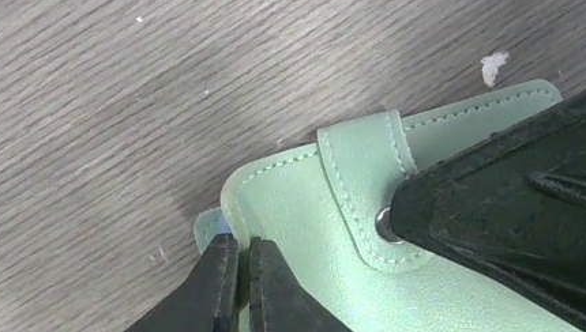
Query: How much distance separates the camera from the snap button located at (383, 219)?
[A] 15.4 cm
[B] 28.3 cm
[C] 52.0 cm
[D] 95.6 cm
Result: A
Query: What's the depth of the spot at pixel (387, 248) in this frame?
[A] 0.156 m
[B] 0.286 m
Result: A
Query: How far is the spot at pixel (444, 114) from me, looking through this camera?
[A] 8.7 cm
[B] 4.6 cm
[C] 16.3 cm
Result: C
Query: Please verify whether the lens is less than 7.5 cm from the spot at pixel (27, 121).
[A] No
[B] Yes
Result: A
